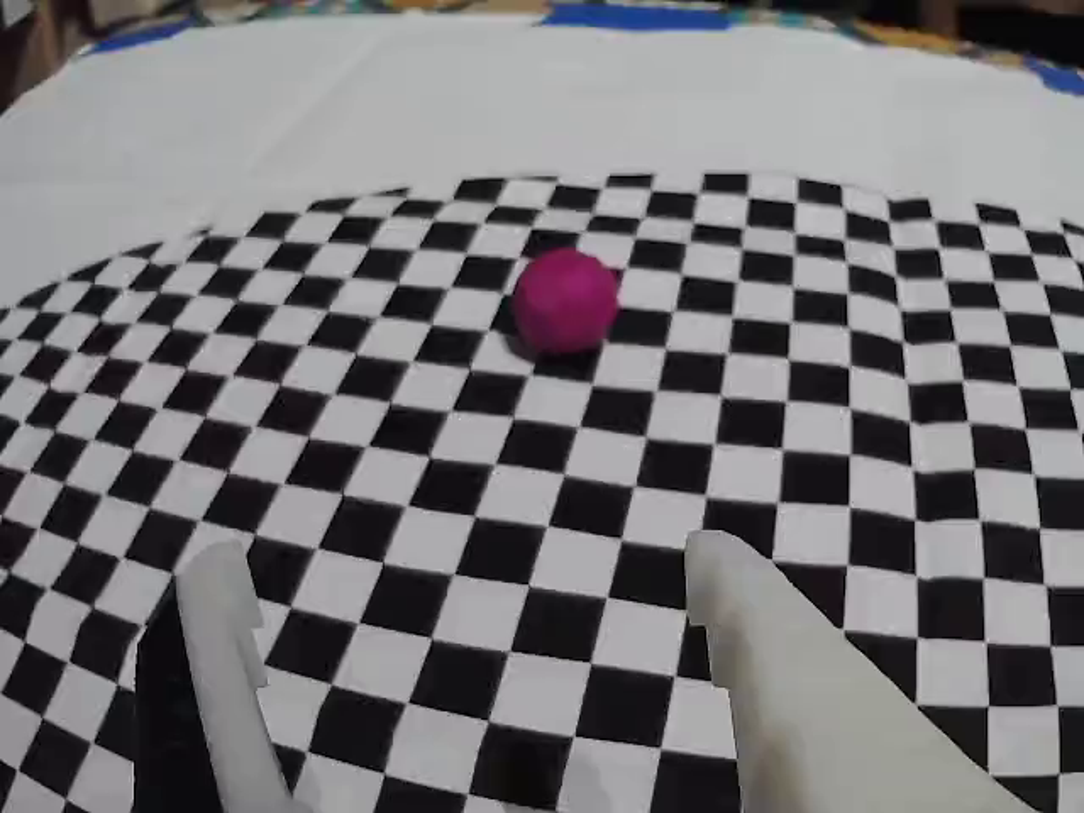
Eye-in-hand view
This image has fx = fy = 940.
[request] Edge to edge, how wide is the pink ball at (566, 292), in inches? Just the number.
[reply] 1.2
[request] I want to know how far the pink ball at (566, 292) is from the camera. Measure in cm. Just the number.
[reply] 27.9
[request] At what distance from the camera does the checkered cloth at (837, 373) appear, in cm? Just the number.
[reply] 28.9
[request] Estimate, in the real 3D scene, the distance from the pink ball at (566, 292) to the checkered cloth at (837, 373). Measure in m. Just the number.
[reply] 0.089
